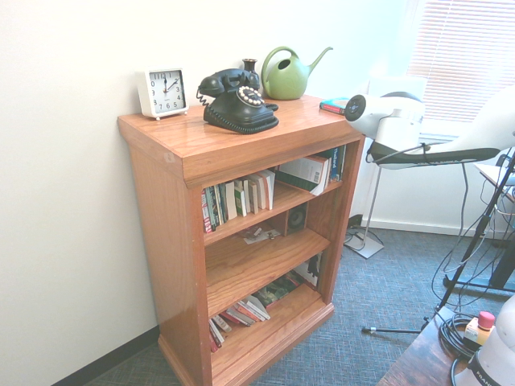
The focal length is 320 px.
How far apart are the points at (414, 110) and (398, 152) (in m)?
0.10
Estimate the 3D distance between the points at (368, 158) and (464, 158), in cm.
30.5
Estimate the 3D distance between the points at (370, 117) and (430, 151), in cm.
16.2
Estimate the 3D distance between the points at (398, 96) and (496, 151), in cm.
23.5
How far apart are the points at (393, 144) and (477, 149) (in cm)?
16.5
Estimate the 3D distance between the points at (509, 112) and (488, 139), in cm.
5.4
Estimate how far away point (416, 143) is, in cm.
74.8
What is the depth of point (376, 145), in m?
0.77
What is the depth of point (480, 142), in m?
0.61
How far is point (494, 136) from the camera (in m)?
0.59
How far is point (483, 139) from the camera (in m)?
0.61
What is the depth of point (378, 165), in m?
0.78
